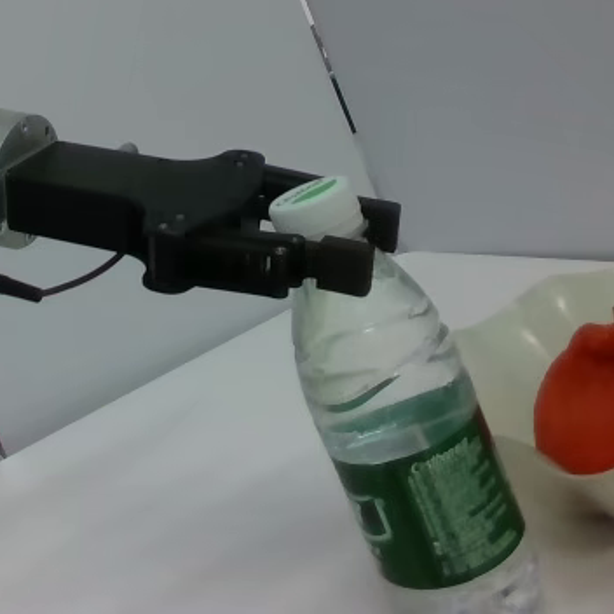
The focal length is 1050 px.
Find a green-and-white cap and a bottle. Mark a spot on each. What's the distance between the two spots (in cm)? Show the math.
Green-and-white cap: pixel (321, 208), depth ≈ 38.8 cm
Bottle: pixel (391, 400), depth ≈ 39.0 cm
Difference in the image plane ≈ 7.5 cm
Depth difference = 39.0 − 38.8 = 0.2 cm
Total distance = √(difference in the image plane² + depth difference²) = √(7.5² + 0.2²) = 7.5 cm
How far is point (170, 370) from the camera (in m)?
0.922
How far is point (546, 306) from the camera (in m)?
0.562
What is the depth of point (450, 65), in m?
0.807
